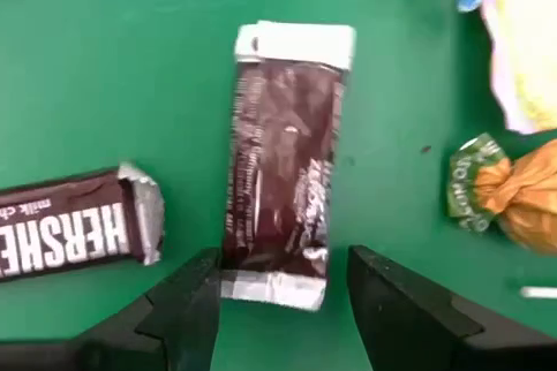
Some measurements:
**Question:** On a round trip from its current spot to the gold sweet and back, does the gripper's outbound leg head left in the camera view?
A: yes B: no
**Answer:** B

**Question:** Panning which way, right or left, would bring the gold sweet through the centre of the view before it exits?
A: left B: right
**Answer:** B

